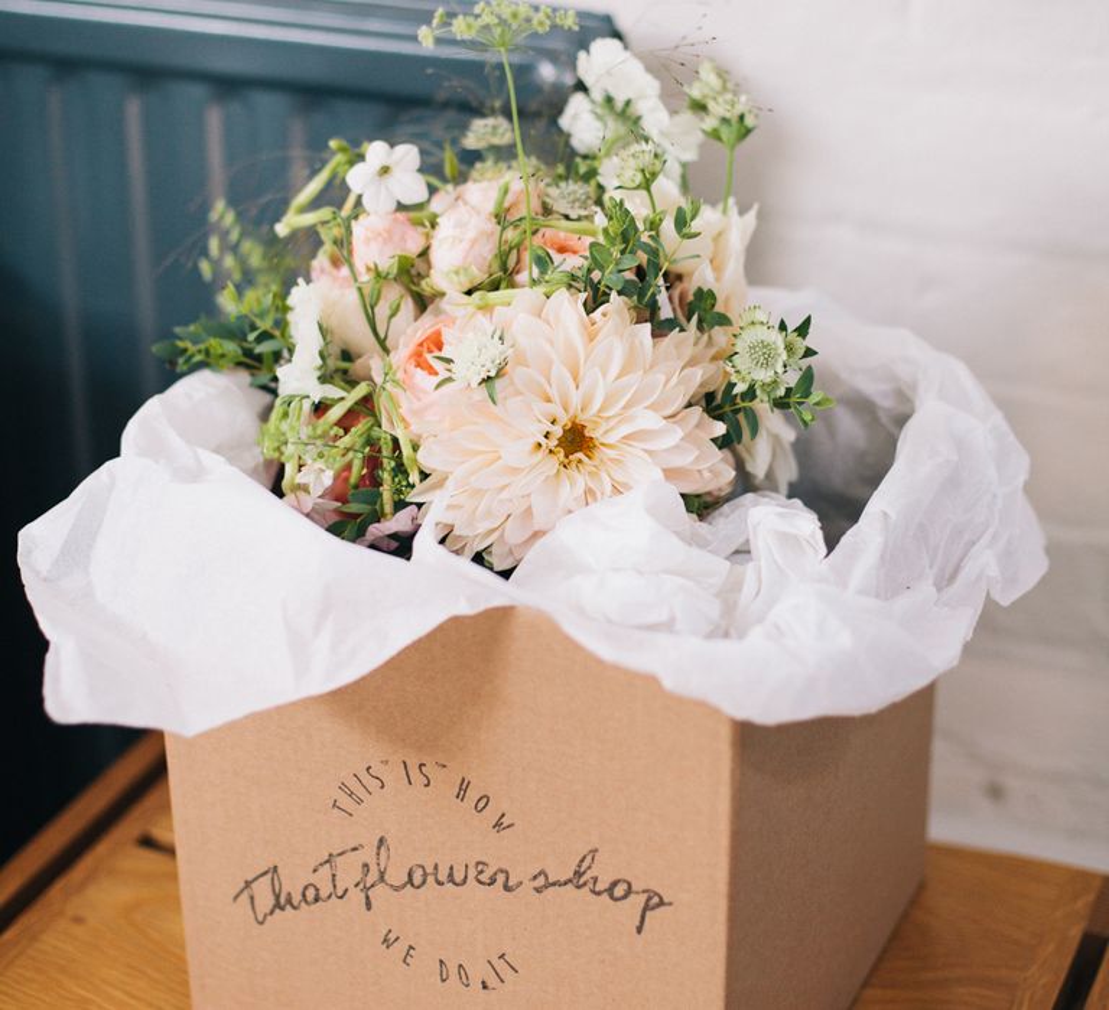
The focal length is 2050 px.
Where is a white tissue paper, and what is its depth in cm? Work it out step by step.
Location: (611, 572)
Opposite edges: (33, 600), (1037, 528)
Size in the image = sqrt((1037 - 33)**2 + (600 - 528)**2) = 1007 px
True size ~ 35.9 cm
Distance = focal length * true size / size in the image = 2050 * 35.9 / 1007 = 73.1 cm
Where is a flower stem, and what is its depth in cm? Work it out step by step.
Location: (522, 162)
Opposite edges: (507, 49), (530, 286)
Size in the image = sqrt((530 - 507)**2 + (286 - 49)**2) = 238 px
True size ~ 9.0 cm
Distance = focal length * true size / size in the image = 2050 * 9.0 / 238 = 77.5 cm
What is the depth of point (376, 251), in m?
0.805
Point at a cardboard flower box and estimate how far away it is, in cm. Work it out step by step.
Location: (539, 840)
Opposite edges: (181, 840), (920, 840)
Size in the image = 920 - 181 = 739 px
True size ~ 26.9 cm
Distance = focal length * true size / size in the image = 2050 * 26.9 / 739 = 74.6 cm
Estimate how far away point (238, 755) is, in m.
0.765
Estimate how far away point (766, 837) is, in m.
0.728
